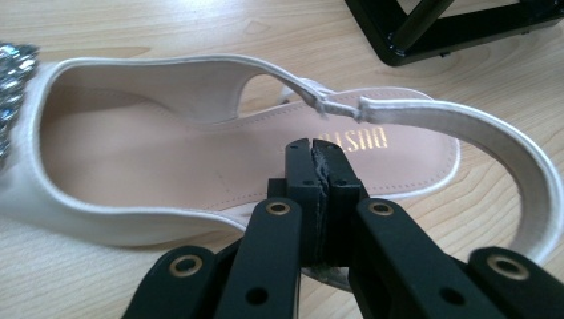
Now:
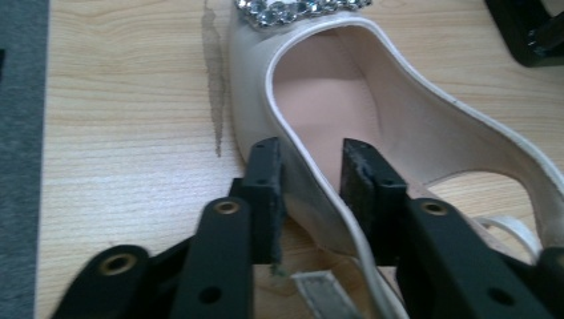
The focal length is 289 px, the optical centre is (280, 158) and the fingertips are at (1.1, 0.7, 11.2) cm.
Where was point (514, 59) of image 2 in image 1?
[381, 61]
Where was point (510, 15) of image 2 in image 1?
[371, 21]
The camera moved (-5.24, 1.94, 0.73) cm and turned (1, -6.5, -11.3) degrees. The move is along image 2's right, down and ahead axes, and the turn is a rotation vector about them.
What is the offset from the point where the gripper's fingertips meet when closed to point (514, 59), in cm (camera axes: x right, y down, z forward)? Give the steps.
Match in image 1: (381, 61)
Lens distortion: small
With the camera's turn undone = (381, 61) rotated by (-1, 6.5, 11.3) degrees = (436, 88)
Parallax in x = 436 − 514 = -78 px
Pixels from centre = 436 − 280 = 156 px
Depth = (focal length × move right − pixels from centre × move ahead) ÷ parallax = (289 × (-5.24) − 156 × 0.73) ÷ (-78) = (-1514.36 − 113.88) ÷ (-78) = -1628.24 ÷ (-78) = 20.9 cm
Right of the camera ≈ 17.1 cm
Down from the camera ≈ -7.3 cm
From the fingertips = (right, down, depth) − fingertips = (17.1, -7.3, 20.9) − (1.1, 0.7, 11.2) = (16.0, -8.0, 9.7) cm
If I closed now, would that point be between the fingertips? no
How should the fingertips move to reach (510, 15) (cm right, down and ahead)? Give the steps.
Match in image 1: (371, 21)
Lens distortion: small
With the camera's turn undone = (371, 21) rotated by (-1, 6.5, 11.3) degrees = (434, 45)
Parallax in x = 434 − 510 = -76 px
Pixels from centre = 434 − 280 = 154 px
Depth = (focal length × move right − pixels from centre × move ahead) ÷ parallax = (289 × (-5.24) − 154 × 0.73) ÷ (-76) = (-1514.36 − 112.42) ÷ (-76) = -1626.78 ÷ (-76) = 21.4 cm
Right of the camera ≈ 17.2 cm
Down from the camera ≈ -10.8 cm
From the fingertips = (right, down, depth) − fingertips = (17.2, -10.8, 21.4) − (1.1, 0.7, 11.2) = (16.1, -11.5, 10.2) cm
If I closed now, would that point be between the fingertips? no
